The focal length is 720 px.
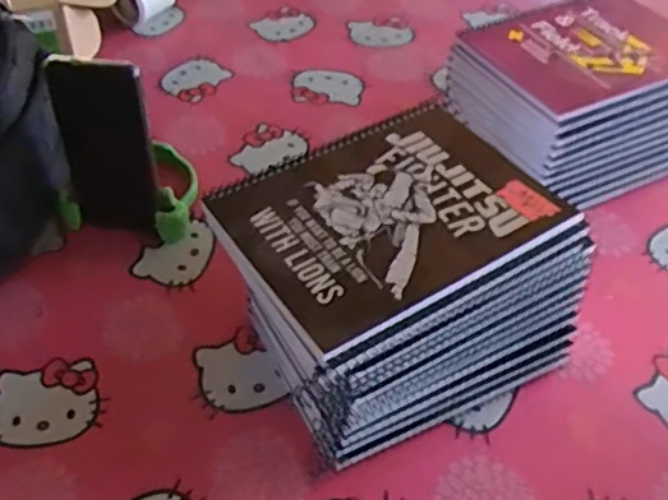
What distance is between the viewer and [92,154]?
1.965ft

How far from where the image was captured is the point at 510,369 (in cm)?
52.4

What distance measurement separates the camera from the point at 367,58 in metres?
0.86

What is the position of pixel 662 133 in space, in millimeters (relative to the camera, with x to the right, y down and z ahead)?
(297, -106, 661)

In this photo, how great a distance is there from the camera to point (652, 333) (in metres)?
0.58

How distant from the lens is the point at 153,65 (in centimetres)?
85.5

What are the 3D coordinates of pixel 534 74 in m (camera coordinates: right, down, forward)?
(0.176, -0.154, 0.638)

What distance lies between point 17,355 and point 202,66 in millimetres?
428

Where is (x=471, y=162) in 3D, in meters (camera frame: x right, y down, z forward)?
(0.094, -0.060, 0.493)

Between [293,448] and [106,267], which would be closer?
[293,448]

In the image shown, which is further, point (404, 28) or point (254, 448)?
point (404, 28)

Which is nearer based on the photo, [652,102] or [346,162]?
[346,162]

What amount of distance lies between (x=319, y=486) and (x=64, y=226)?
0.33 metres

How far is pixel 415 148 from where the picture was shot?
0.51 m

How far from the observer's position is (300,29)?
910mm

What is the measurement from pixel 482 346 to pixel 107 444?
27.1 centimetres

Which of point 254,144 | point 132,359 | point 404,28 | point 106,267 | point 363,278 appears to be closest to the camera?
point 363,278

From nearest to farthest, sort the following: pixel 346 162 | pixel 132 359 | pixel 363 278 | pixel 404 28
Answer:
pixel 363 278 < pixel 346 162 < pixel 132 359 < pixel 404 28

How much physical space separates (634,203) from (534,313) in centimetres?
26.2

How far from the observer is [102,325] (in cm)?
56.6

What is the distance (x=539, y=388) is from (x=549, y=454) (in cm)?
5.3

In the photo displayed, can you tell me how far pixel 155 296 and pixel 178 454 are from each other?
146 millimetres

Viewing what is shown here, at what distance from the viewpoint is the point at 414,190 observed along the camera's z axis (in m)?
0.48
